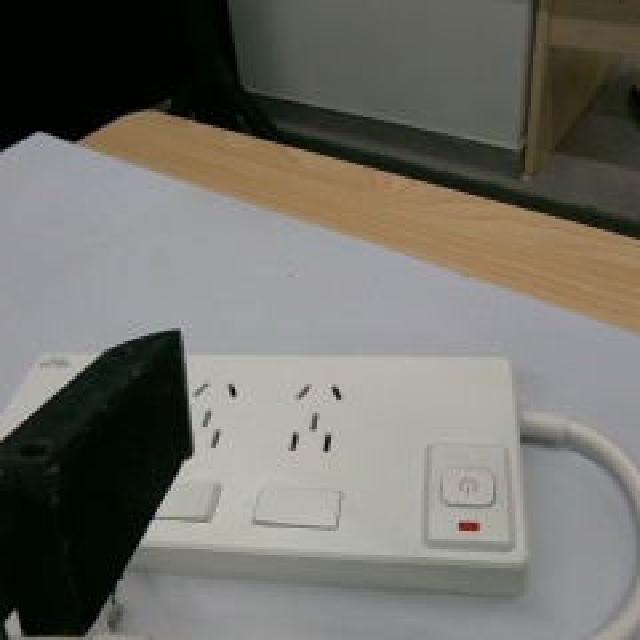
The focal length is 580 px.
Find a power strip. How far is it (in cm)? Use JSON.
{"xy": [348, 486], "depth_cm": 20.2}
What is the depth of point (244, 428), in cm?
22.5
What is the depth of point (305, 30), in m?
1.52
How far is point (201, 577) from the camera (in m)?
0.21
